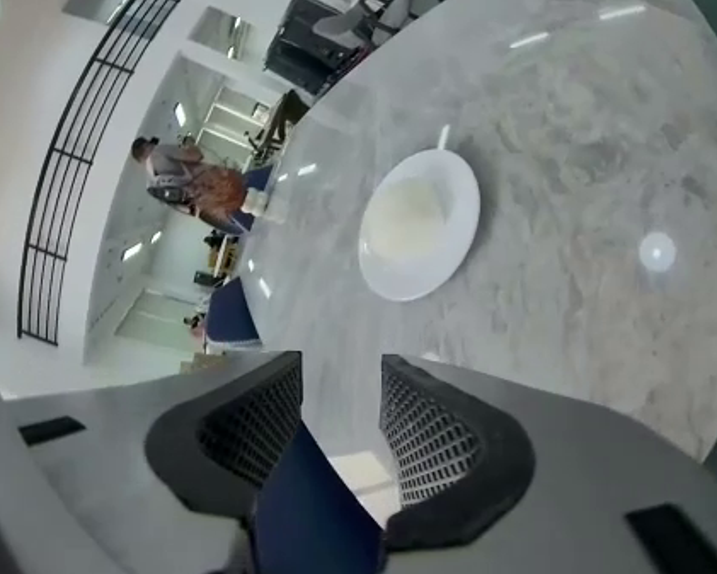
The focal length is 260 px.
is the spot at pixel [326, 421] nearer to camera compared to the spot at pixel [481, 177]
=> no
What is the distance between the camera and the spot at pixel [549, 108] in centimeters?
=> 14.5 cm
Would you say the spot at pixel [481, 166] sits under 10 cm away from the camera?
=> no
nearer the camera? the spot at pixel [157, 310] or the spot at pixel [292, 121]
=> the spot at pixel [292, 121]
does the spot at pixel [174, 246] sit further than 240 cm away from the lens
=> yes
